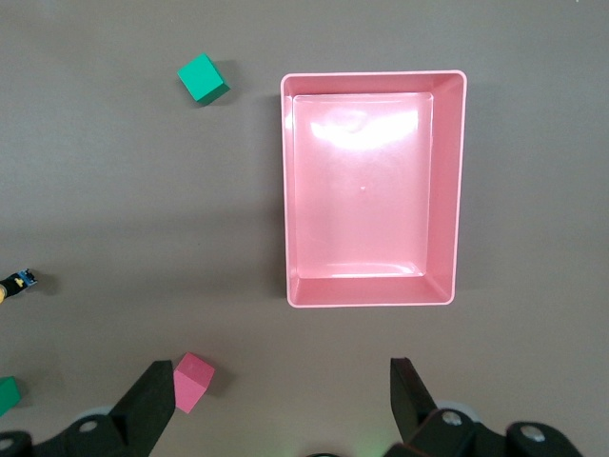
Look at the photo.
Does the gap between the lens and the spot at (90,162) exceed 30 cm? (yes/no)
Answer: yes
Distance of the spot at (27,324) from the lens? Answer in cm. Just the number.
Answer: 65.3
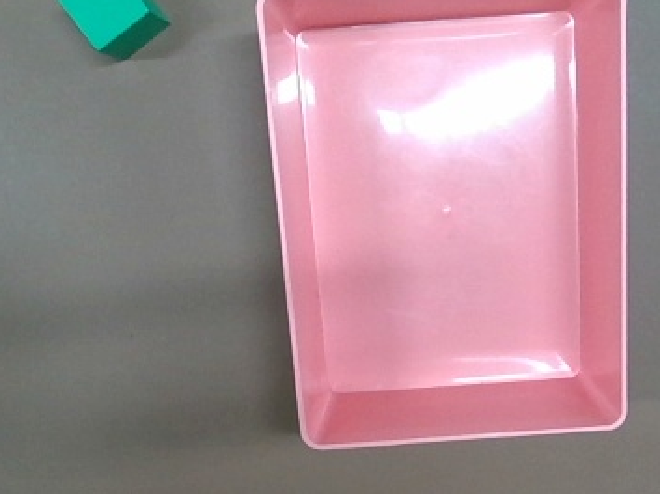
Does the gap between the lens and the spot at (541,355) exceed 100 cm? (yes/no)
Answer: no
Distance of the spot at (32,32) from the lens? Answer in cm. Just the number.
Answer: 60.6
